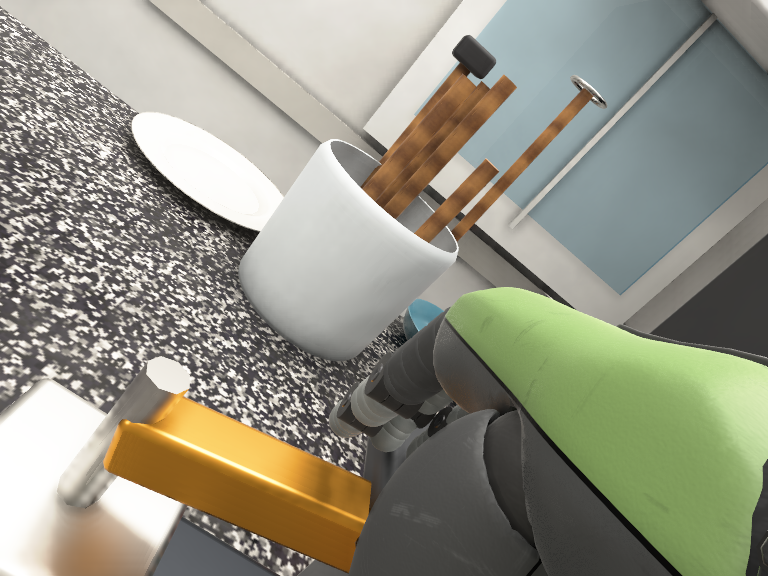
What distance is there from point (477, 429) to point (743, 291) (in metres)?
0.863

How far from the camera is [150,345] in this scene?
1.598ft

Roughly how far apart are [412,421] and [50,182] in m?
0.517

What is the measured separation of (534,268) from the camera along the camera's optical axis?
1.411m

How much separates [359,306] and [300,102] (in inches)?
34.19

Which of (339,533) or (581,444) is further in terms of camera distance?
(339,533)

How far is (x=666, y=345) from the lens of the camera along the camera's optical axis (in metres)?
0.081

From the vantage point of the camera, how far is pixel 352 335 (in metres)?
0.650

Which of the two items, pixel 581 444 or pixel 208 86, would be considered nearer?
pixel 581 444

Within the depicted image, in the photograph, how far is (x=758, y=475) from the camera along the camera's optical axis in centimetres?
5.5

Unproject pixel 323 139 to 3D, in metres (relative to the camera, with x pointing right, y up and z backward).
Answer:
(-0.148, 0.363, -1.366)

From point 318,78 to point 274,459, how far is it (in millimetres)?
1262

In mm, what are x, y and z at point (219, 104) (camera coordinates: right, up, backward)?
(-400, 446, -1361)

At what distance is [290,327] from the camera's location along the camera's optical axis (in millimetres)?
632

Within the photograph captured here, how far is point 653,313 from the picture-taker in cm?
151.8

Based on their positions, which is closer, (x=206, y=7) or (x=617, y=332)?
(x=617, y=332)

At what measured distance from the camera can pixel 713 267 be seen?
1458mm

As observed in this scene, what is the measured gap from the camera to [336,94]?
4.390 feet

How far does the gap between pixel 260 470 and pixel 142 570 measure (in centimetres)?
5.8

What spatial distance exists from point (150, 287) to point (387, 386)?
17.39 inches

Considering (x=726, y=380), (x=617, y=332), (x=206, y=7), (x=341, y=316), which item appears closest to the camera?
(x=726, y=380)

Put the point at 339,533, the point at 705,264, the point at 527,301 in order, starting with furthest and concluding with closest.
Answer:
the point at 705,264, the point at 339,533, the point at 527,301

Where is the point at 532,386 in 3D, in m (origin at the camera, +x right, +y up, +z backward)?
(0.023, -0.015, -0.087)
